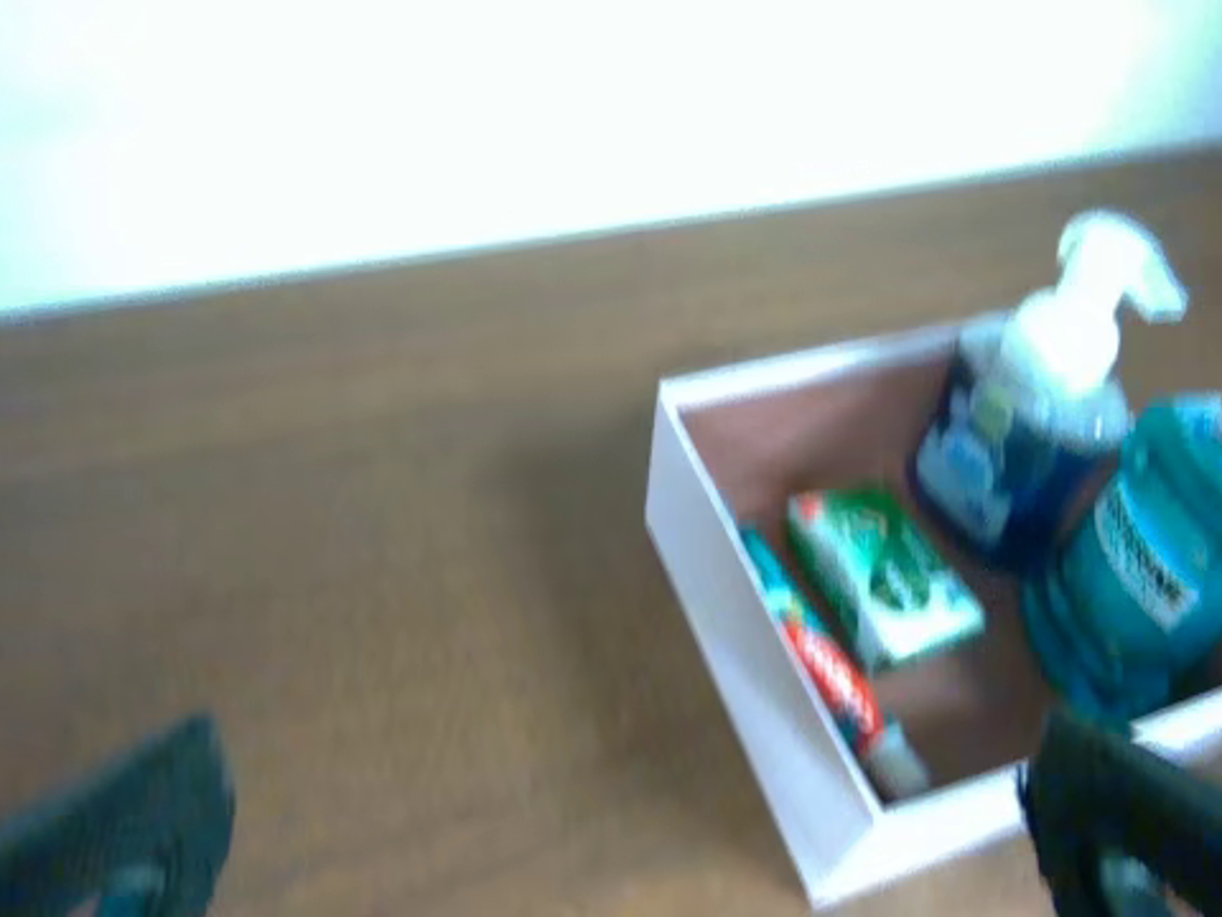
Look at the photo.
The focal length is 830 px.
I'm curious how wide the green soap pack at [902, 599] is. about 53 millimeters
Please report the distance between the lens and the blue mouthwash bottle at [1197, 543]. about 285 millimeters
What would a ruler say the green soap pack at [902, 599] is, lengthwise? about 89 millimeters
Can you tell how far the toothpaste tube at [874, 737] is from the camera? about 335 millimeters
